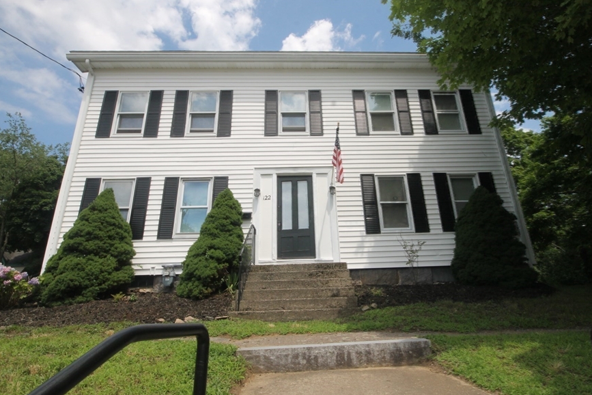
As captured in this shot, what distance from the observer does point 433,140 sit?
9.70 meters

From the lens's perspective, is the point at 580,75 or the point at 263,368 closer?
the point at 263,368

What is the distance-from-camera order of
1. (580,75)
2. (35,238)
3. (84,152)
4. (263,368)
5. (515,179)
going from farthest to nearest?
(35,238) > (515,179) > (84,152) > (580,75) > (263,368)

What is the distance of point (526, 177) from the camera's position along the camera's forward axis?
14582mm

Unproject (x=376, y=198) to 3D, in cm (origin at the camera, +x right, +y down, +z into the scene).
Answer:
(224, 3, 910)

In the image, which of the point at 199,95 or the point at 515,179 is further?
the point at 515,179

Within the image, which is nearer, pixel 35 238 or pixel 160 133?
pixel 160 133

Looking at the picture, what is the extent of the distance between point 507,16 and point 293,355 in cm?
614

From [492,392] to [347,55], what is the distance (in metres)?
9.35

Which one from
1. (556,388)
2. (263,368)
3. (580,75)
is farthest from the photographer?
(580,75)

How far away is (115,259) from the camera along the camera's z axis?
308 inches

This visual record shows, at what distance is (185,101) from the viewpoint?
393 inches

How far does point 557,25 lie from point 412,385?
6.51m

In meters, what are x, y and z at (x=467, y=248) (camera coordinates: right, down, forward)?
(4.20, 1.25, 7.94)

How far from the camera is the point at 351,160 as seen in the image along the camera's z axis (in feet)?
30.9

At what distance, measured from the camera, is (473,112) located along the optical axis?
9961 millimetres

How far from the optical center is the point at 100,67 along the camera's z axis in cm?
1004

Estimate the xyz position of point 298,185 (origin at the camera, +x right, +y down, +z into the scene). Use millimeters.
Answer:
(65, -330, 9192)

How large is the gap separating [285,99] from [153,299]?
6.58 metres

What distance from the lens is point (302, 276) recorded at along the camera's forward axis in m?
7.22

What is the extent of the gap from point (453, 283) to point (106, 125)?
1030cm

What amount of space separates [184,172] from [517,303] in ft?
27.5

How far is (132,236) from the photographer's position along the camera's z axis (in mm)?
8664
